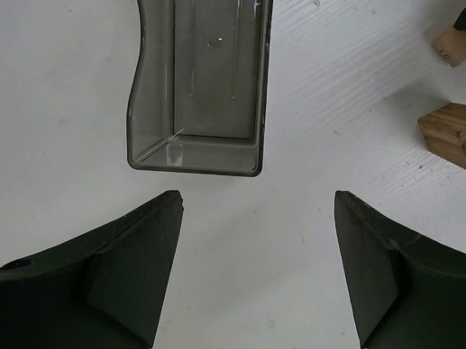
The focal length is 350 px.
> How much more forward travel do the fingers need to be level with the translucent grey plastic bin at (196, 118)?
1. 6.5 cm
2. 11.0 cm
2
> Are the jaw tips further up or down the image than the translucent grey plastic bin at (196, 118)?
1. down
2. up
1
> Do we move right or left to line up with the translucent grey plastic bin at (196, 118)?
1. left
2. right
1
